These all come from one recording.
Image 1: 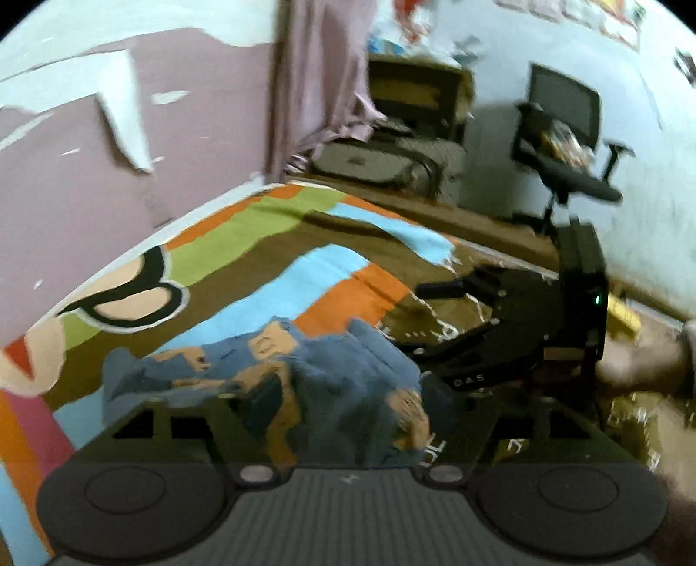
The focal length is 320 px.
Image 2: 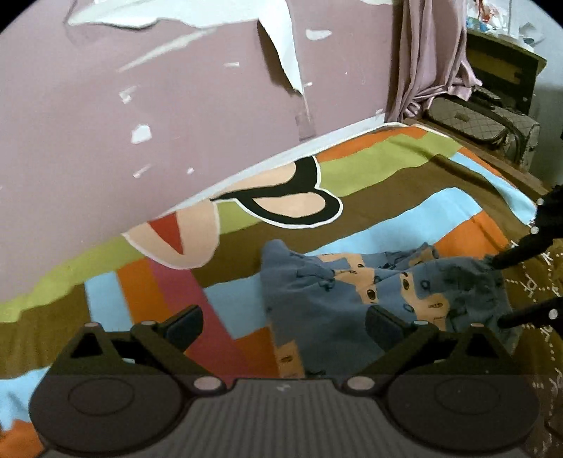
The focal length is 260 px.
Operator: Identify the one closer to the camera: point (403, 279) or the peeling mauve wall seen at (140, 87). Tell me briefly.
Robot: Point (403, 279) is in front.
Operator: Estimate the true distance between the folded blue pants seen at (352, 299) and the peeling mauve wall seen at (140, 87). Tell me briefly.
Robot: I'd say 33.0 cm.
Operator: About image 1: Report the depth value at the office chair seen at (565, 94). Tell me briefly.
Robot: Roughly 115.9 cm from the viewpoint.
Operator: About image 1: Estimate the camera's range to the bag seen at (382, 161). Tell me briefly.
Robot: 64.3 cm from the camera.
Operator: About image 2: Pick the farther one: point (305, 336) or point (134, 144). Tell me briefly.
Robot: I'd go with point (134, 144).
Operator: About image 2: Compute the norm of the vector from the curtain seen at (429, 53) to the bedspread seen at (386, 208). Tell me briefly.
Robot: They're about 48.3 cm apart.
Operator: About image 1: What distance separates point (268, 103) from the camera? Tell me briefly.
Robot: It's 59.0 cm away.
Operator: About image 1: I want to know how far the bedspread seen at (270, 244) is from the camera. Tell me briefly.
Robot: About 42.4 cm from the camera.
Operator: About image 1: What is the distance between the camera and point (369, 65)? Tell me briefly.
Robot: About 71.3 cm.
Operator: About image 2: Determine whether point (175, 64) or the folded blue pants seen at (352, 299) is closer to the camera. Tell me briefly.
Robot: The folded blue pants seen at (352, 299) is in front.
